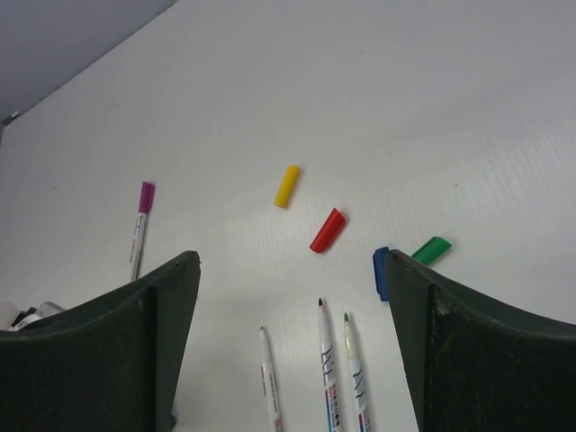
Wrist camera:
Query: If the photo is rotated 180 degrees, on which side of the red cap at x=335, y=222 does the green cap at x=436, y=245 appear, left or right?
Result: left
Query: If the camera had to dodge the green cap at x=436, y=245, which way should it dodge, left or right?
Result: left
